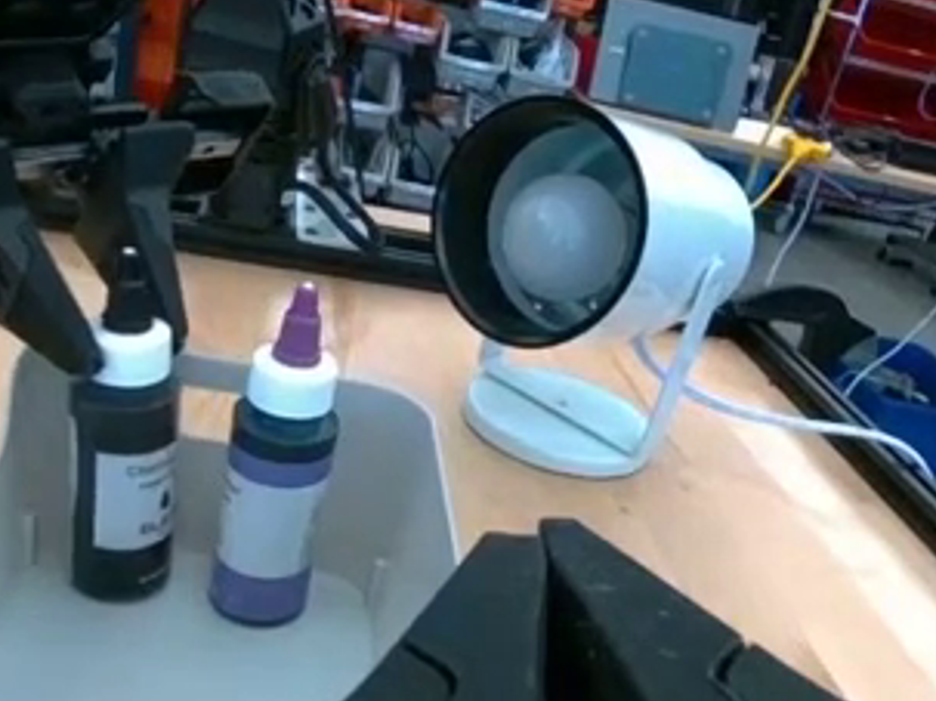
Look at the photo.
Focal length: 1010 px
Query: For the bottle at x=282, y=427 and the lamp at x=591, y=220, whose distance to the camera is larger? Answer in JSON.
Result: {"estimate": "lamp"}
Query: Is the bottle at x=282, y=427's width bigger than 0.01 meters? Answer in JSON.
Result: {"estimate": true}
